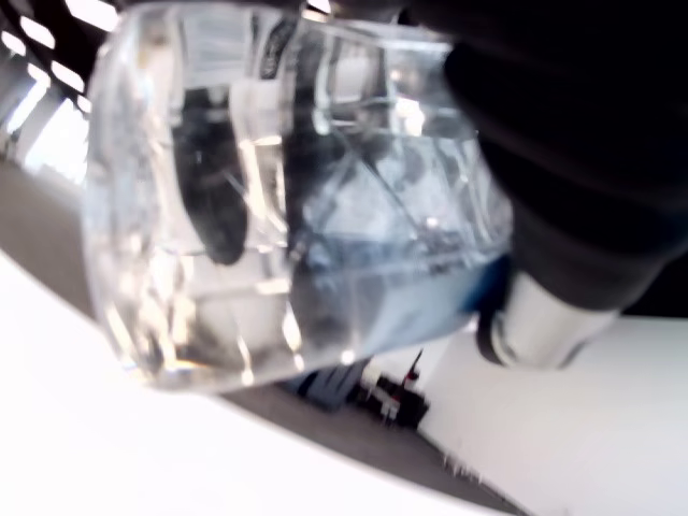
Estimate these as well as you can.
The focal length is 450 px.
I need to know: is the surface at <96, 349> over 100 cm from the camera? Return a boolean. false
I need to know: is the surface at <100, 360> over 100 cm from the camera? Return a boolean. false
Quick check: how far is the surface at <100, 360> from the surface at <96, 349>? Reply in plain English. I get 2.7 cm.
